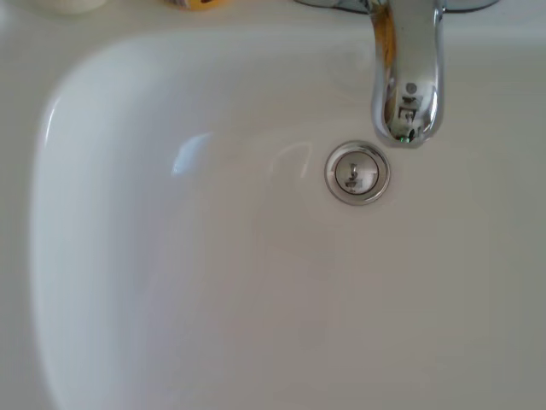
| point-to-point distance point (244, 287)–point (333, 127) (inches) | 6 |
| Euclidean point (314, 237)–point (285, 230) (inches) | 1 |
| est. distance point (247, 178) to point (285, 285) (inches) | 4 |
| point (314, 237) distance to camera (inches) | 16 |
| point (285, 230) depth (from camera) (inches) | 16 |
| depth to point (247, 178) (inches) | 16 |
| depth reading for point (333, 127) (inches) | 16 |
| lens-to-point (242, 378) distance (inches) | 15 |
